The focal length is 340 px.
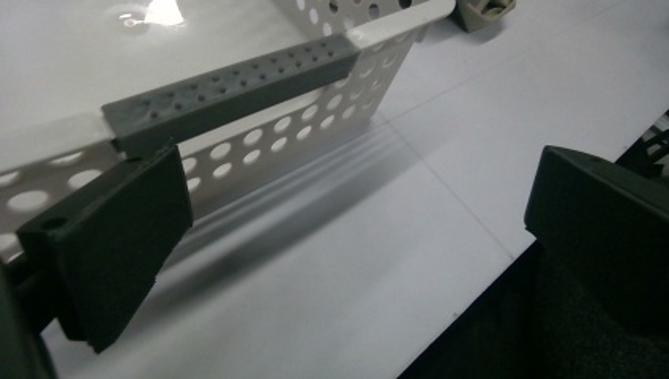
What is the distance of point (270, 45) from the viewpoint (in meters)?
0.23

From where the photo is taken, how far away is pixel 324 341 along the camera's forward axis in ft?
0.48

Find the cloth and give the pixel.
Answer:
[486, 13]

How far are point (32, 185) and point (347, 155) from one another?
13.9 cm

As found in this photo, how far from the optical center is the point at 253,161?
0.16 meters

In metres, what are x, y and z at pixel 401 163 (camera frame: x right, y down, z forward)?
(0.039, -0.016, 0.202)

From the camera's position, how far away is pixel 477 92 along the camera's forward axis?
249 mm

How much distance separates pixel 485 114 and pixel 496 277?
11.8 centimetres

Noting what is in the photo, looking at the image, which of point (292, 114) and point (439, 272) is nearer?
point (292, 114)

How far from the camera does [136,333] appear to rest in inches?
5.27

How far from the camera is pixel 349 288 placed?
15.9 cm

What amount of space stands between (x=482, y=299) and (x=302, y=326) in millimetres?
102

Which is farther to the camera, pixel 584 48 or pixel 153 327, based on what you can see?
pixel 584 48

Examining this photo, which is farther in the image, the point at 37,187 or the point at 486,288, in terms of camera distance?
the point at 486,288

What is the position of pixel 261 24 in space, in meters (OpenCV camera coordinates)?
(-0.051, -0.114, 0.236)

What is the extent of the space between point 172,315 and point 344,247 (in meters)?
0.08

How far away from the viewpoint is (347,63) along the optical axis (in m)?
0.12

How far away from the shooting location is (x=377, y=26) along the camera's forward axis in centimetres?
12.4
